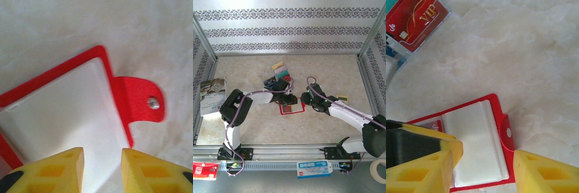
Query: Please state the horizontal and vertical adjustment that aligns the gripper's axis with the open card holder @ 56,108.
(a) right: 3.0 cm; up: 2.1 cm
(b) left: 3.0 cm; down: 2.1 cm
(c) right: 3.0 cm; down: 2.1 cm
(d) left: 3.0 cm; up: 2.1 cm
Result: (d) left: 3.0 cm; up: 2.1 cm
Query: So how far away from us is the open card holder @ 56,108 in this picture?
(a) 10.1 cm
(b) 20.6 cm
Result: (a) 10.1 cm
